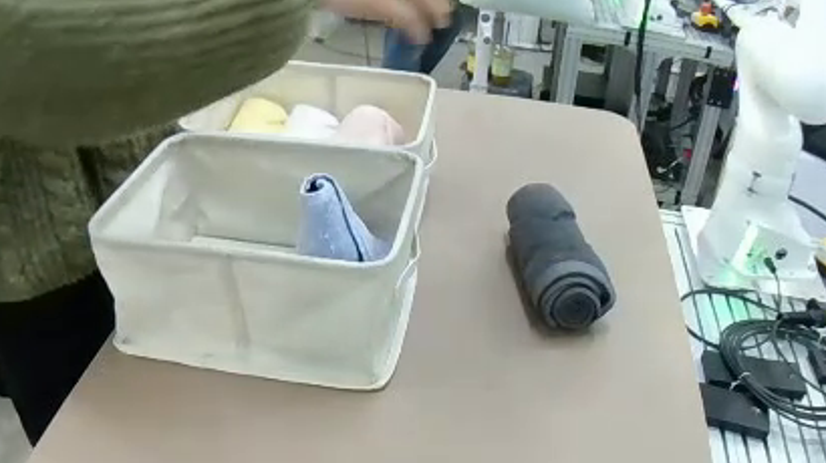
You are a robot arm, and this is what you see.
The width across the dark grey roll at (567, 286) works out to 8 cm.
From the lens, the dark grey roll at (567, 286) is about 70 cm away.
